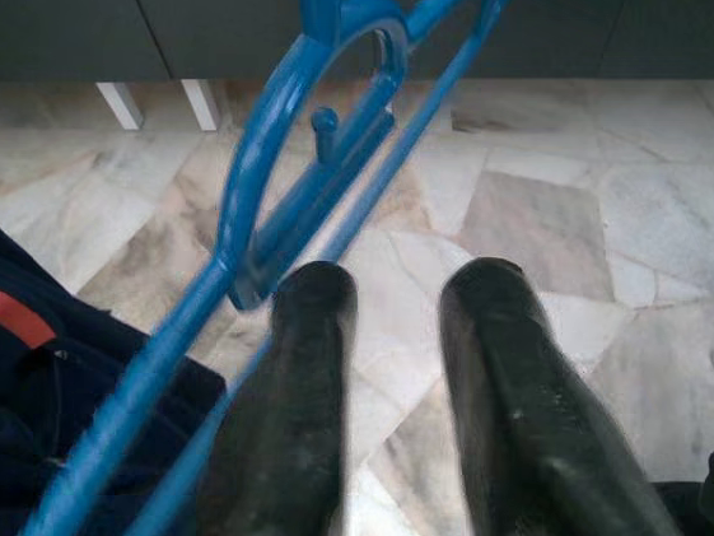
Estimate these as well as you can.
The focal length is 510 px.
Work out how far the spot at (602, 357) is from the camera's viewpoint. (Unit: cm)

69.2 cm

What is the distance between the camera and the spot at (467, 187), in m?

0.857 m

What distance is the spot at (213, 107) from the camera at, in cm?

93.2 cm

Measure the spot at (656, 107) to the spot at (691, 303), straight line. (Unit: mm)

383 mm

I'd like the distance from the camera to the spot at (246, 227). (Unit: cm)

10.1 cm

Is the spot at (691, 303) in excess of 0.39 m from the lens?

yes

